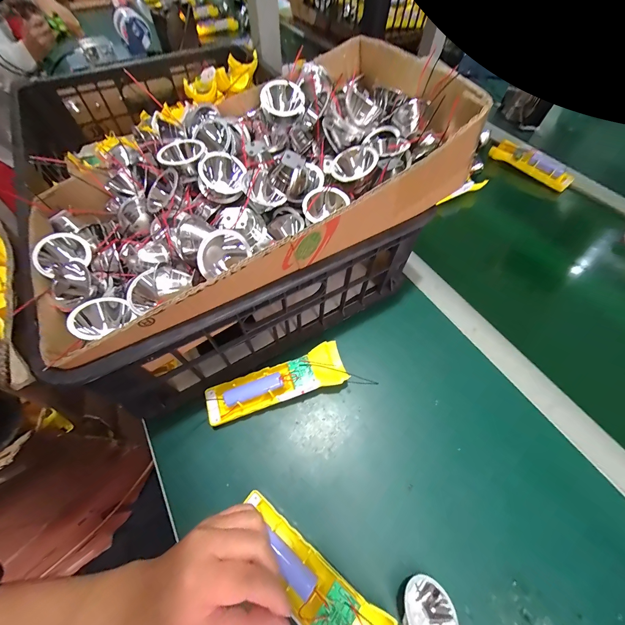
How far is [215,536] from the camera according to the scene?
0.679 ft

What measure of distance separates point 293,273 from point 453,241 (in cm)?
75.9

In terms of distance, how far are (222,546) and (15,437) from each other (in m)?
0.293

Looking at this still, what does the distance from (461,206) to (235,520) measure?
62.1 centimetres

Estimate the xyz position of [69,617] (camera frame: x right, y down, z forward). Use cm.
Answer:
(-18.6, 23.4, 21.4)

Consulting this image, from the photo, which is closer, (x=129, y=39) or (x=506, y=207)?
(x=129, y=39)

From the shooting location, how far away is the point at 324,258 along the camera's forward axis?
0.885ft

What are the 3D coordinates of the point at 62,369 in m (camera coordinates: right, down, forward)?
(-0.187, 0.043, 0.208)

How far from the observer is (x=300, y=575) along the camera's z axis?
23.3cm

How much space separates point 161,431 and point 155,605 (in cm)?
16.2

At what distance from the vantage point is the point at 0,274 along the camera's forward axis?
44.9 cm

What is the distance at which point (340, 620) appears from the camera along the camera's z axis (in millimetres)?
220

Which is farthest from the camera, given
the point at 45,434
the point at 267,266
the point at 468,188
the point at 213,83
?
the point at 468,188

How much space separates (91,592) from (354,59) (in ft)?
1.921

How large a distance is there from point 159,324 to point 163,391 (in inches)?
5.35

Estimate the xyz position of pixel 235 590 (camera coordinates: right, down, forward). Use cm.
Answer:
(-5.1, 18.4, 18.5)

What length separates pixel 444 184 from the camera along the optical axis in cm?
28.8

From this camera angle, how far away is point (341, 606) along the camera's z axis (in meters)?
0.224

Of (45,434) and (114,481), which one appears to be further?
(114,481)

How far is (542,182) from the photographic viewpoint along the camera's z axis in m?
0.546

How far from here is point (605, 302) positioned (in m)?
0.661

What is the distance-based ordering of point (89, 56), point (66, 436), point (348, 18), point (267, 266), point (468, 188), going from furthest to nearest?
point (348, 18)
point (89, 56)
point (468, 188)
point (66, 436)
point (267, 266)

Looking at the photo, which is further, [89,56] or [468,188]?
[89,56]
